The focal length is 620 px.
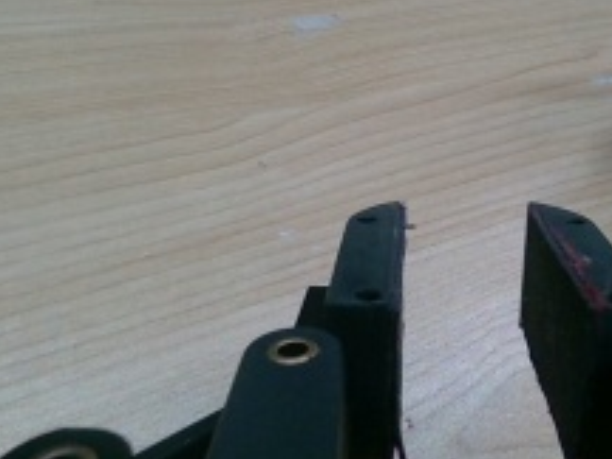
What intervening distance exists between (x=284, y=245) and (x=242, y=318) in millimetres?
27

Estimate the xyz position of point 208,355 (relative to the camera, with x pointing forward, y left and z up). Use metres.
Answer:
(0.150, 0.022, -0.030)

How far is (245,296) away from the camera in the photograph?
16.2 centimetres

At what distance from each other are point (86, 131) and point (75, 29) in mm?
66

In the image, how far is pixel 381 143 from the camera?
0.206 meters

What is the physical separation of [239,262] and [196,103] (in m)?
0.075

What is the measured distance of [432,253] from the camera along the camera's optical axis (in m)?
0.172

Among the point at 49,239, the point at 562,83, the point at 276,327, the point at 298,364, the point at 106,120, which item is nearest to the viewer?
the point at 298,364

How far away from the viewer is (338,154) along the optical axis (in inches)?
7.95

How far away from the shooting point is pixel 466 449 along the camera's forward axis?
0.132 metres

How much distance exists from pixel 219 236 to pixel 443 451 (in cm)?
8.4

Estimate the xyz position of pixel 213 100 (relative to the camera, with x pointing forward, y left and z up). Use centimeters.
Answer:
(22.1, 3.1, 4.5)

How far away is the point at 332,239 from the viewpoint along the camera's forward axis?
0.576 ft

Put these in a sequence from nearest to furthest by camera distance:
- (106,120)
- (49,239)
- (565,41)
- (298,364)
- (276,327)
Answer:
(298,364), (276,327), (49,239), (106,120), (565,41)

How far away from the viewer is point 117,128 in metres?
0.210

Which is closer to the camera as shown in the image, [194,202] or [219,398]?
[219,398]

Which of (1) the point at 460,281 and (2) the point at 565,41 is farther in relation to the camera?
(2) the point at 565,41

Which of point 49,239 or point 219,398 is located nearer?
point 219,398

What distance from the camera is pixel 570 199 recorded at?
0.615 feet

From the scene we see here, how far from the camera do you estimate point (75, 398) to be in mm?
143

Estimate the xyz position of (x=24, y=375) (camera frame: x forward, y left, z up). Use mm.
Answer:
(148, 61, -32)

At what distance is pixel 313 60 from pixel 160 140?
2.78 inches

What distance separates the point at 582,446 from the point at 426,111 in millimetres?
161
